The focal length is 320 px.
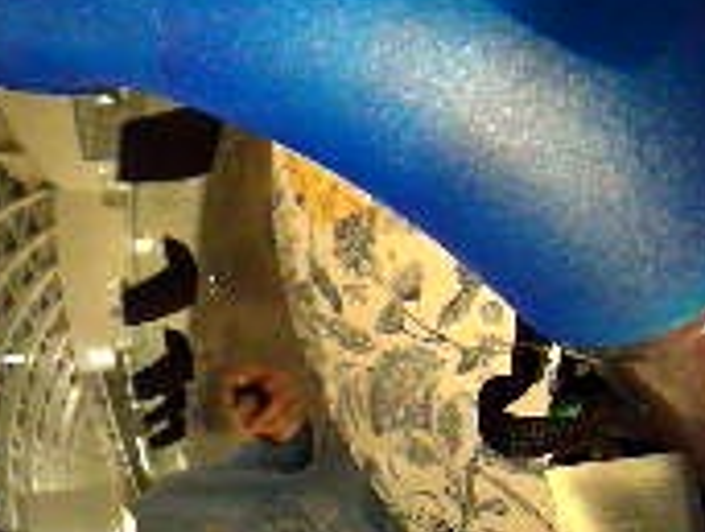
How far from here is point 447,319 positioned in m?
0.259

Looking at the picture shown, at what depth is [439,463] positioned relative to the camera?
0.868 ft

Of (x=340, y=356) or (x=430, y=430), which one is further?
(x=340, y=356)

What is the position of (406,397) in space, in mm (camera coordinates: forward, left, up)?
(298, -53, -129)

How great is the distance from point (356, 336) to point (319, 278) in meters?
0.101

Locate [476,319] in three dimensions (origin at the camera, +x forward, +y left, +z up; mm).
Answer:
(237, -95, -41)

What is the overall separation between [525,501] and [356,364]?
0.726 feet

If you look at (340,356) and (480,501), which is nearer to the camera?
(480,501)

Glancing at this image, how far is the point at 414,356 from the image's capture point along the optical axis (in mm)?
289

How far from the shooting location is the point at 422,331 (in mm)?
281

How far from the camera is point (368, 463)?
13.74 inches

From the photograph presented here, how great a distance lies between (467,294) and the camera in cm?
24.2

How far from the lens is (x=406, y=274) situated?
29.5 cm

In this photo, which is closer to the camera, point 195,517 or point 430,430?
point 430,430

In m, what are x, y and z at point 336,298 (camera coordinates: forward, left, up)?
(0.391, 0.020, -0.041)

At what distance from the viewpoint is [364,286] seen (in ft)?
1.129

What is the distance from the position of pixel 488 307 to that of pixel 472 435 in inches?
4.29

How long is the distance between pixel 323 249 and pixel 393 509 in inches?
13.00

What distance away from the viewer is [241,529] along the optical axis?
0.378 meters

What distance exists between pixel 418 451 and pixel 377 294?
0.535 feet

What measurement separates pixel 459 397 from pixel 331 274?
0.212m
